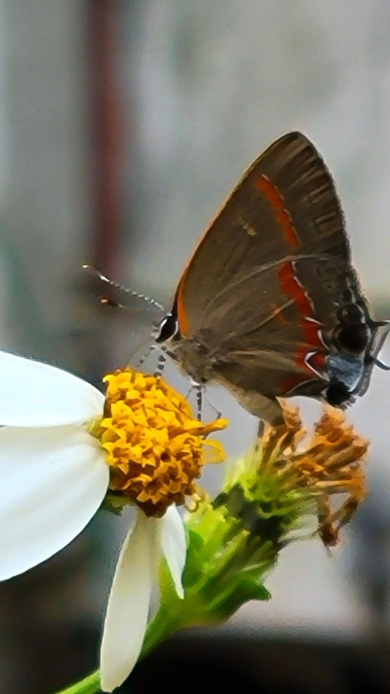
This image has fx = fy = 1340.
- Estimate the camera's range to the butterfly at (277, 292). Use cm.
- 7.8 cm
- distance camera the white petal at (174, 545)
Use cm.
- 6.7 cm
- Range to the yellow disc floret at (153, 440), in cm?
- 6.6 cm
- Find the depth of the dried brown flower head at (319, 465). Use cm.
- 7.1 cm
- Using depth, how far is the white petal at (174, 545) from the yellow disc floret at (153, 440), in cm?
- 0.5 cm
